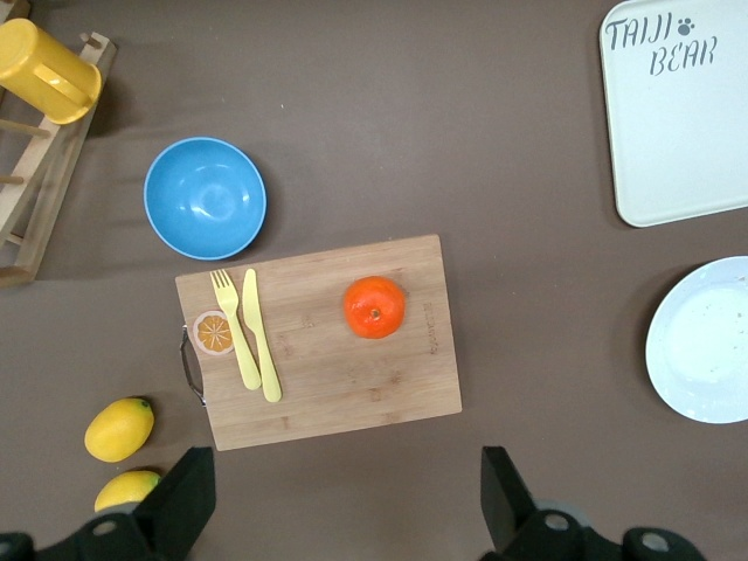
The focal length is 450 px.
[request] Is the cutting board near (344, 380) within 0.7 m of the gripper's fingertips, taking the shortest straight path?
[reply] Yes
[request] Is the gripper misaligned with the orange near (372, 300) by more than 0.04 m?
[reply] No
